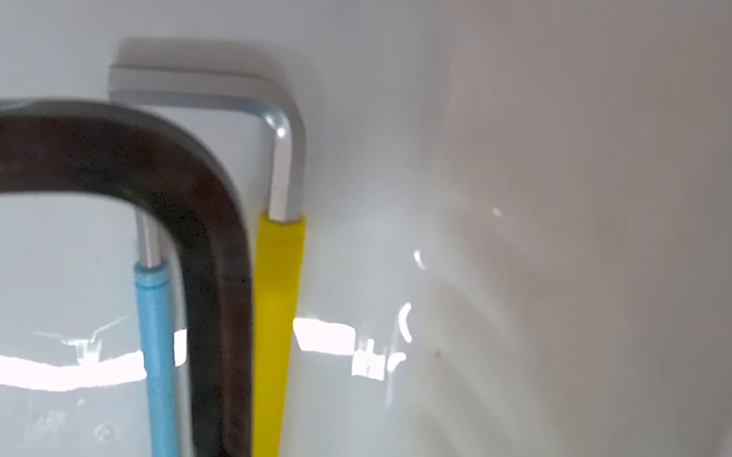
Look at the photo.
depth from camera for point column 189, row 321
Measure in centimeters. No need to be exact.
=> 8 centimeters
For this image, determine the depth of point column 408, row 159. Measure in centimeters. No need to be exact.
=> 13 centimeters
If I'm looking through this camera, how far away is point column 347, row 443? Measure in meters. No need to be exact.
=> 0.16 meters
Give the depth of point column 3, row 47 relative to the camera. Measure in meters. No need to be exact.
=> 0.10 meters
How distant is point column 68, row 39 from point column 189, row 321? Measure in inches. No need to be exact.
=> 2 inches
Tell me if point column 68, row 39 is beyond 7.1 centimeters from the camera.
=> yes
